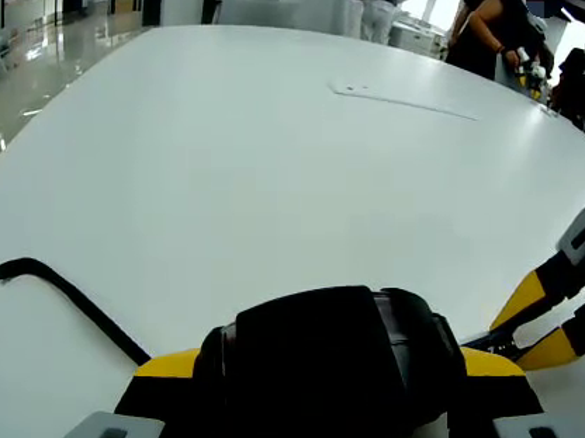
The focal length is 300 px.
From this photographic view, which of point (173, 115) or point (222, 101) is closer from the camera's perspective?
point (173, 115)

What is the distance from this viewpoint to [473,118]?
485 mm

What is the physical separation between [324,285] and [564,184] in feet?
1.692

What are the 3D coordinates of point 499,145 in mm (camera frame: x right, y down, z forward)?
(353, -132, 413)

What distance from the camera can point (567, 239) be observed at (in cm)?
11.9

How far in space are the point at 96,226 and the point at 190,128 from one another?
0.492 ft

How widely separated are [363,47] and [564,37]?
540.1 centimetres

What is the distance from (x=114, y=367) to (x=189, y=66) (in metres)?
0.476

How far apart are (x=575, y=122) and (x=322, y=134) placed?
185.6cm

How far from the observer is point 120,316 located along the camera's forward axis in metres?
0.141

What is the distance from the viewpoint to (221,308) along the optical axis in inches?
6.13

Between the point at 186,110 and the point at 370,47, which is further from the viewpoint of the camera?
the point at 370,47

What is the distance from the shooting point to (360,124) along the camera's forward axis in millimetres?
350

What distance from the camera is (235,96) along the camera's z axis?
36.2 centimetres

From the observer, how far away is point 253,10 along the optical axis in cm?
86.3

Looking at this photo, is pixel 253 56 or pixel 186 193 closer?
pixel 186 193

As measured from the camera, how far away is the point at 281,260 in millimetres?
185

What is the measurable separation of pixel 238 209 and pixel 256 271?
0.179 ft

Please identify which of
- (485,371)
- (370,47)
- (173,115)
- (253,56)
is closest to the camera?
(485,371)

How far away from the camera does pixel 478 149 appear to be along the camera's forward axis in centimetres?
37.3

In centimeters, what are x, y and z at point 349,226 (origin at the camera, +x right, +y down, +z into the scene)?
(4.1, 0.6, 21.5)

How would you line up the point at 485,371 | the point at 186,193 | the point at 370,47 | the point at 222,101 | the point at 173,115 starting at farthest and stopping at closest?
the point at 370,47 > the point at 222,101 > the point at 173,115 > the point at 186,193 > the point at 485,371

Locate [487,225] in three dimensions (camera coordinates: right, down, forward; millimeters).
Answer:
(184, 6, 240)
